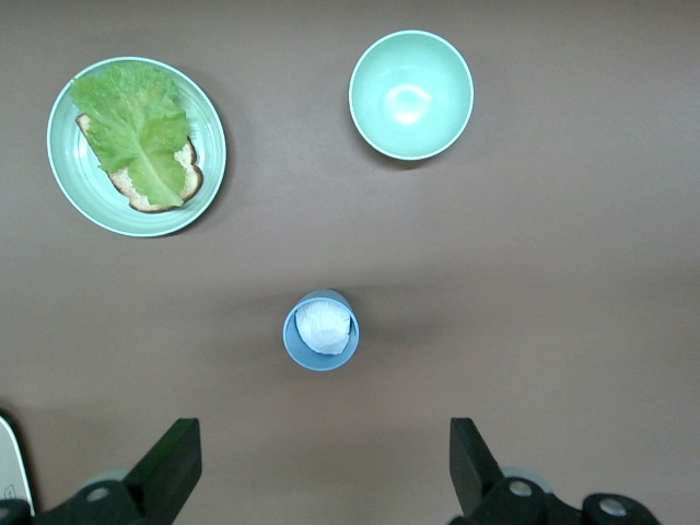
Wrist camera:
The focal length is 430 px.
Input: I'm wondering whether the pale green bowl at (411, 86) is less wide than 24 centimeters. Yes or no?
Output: yes
